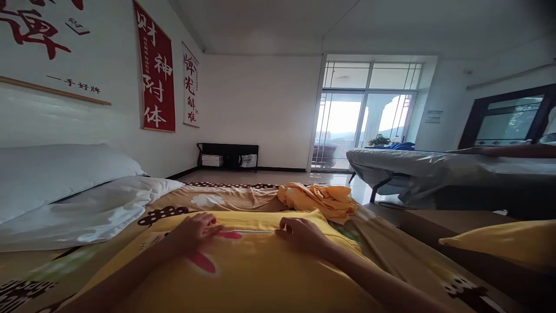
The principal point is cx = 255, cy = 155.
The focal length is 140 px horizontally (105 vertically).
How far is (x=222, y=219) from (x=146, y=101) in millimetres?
1779

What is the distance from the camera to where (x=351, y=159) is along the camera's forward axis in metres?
1.64

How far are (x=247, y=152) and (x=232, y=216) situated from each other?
7.353ft

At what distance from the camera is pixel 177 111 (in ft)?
6.32

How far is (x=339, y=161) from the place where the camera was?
11.543ft

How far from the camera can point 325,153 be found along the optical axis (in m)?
3.20

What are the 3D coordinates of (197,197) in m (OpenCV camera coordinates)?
(-0.350, 0.336, 0.818)

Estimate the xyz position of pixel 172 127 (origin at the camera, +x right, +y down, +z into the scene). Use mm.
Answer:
(-1133, -513, 1837)

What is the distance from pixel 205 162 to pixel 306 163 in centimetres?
208.7

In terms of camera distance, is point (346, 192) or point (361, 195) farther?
point (361, 195)

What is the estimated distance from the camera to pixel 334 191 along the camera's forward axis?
2.459ft

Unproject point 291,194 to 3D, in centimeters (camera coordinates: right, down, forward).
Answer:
(19.0, 26.6, 70.7)

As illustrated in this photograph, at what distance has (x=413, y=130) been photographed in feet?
10.20

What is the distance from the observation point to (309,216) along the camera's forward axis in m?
0.49

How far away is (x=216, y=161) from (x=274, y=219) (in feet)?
7.41

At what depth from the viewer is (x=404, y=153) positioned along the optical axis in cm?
104.3

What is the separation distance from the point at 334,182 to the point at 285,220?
11.438 ft

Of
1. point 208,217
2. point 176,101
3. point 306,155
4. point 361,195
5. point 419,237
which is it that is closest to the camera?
point 208,217

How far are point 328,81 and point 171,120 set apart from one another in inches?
116.70

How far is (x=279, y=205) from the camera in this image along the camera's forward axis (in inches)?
30.10

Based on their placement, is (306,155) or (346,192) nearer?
(346,192)

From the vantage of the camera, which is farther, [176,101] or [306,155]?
[306,155]

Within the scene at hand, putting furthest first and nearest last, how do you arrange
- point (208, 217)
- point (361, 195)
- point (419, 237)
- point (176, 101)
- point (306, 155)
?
1. point (361, 195)
2. point (306, 155)
3. point (176, 101)
4. point (419, 237)
5. point (208, 217)
